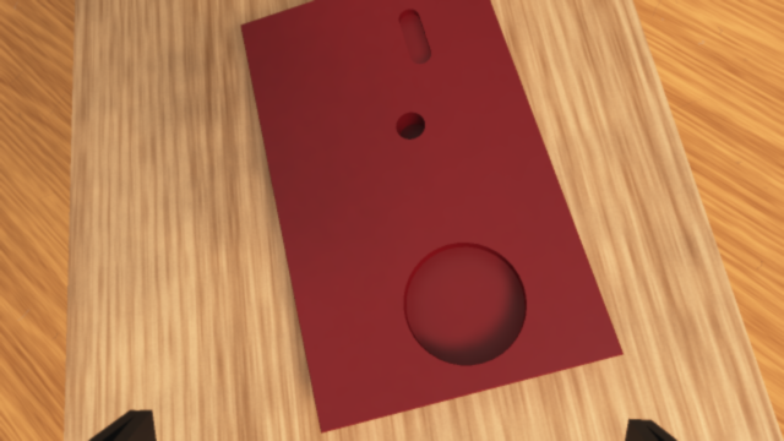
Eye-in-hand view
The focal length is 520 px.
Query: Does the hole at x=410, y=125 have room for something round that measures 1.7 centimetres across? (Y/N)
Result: N
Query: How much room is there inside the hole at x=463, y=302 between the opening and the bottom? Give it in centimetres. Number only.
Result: 0.8
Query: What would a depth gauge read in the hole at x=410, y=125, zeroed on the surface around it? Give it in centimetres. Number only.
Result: 1.1
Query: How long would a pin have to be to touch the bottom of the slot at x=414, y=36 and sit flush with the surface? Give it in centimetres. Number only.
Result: 0.3
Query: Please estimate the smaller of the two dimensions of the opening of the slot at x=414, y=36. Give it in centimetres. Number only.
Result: 0.9
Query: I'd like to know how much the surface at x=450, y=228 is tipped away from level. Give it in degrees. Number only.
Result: 0
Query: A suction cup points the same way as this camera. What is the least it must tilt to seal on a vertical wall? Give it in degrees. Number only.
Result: 72
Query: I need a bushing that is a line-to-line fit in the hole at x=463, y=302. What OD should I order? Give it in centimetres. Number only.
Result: 4.3
